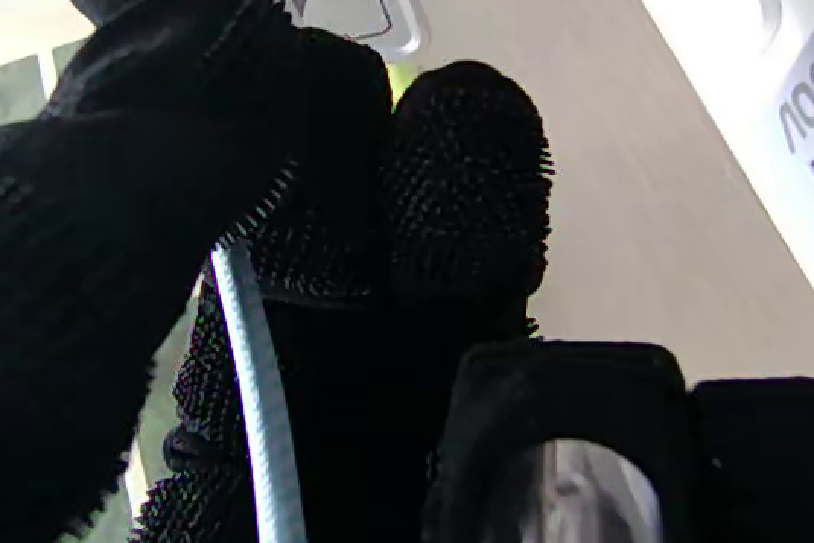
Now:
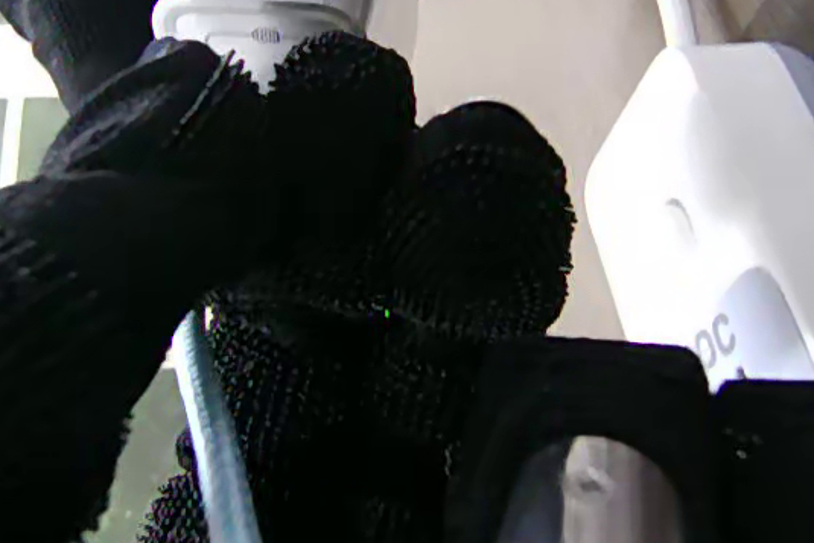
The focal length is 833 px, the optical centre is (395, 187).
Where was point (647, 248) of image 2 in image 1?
[712, 7]
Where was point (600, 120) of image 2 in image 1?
out of view
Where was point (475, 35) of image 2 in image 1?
out of view
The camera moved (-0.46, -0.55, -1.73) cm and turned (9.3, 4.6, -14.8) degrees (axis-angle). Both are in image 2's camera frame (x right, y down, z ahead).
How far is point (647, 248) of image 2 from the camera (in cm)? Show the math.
In image 1: (712, 7)
Lens distortion: small
Without the rotation = (712, 7) rotated by (-9.3, -4.6, 14.8) degrees = (651, 221)
Disparity in y = 221 − 248 = -27 px
Pixels from centre = 221 − 187 = 34 px
Depth = (focal length × move down − pixels from centre × move ahead) / disparity = (833 × (-0.55) − 34 × (-1.73)) / (-27) = (-458.15 − (-58.82)) / (-27) = -399.33 / (-27) = 14.8 cm
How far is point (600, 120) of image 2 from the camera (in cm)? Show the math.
In image 1: out of view, so can't triangulate
Estimated depth ≈ 22.5 cm
